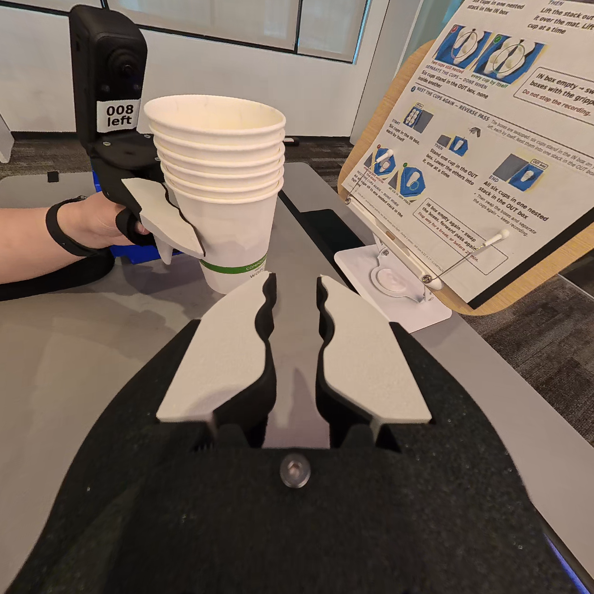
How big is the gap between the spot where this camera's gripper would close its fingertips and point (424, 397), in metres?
0.09

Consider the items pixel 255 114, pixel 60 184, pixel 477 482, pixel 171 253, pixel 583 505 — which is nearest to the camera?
pixel 477 482

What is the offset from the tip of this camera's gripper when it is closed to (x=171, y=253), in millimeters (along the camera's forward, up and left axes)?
(77, 29, 111)

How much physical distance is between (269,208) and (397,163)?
277 millimetres

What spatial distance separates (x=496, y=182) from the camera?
0.28 m

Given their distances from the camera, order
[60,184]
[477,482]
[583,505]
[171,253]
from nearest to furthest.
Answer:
1. [477,482]
2. [171,253]
3. [583,505]
4. [60,184]

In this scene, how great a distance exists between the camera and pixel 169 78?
215.4 centimetres

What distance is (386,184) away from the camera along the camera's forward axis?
1.257 feet

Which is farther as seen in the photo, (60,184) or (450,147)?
(60,184)

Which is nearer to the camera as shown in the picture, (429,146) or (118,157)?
(118,157)

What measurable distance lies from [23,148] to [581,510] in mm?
3306

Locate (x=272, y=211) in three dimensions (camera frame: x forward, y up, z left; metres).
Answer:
(0.206, 0.071, 0.020)

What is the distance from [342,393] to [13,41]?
3074 millimetres

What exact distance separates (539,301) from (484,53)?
2089 mm

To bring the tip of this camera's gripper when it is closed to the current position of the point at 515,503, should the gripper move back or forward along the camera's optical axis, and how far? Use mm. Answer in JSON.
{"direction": "back", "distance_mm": 95}

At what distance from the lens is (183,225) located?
0.633 ft

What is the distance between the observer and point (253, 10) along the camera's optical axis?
2.12 m

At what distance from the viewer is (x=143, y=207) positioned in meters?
0.19

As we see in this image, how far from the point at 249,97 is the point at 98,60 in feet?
9.82

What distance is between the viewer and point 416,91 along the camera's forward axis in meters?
0.35

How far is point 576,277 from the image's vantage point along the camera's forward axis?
2.04 m

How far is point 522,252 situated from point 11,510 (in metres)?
0.56

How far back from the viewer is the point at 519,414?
1.233 ft

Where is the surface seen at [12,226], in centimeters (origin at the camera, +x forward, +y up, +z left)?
(29.4, 8.3, 33.6)

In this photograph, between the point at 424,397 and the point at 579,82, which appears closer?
the point at 424,397

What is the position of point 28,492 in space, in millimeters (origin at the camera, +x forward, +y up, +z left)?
(241, -189, 259)

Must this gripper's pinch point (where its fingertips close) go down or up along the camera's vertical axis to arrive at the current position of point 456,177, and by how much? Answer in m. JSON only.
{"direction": "up", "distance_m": 0.140}
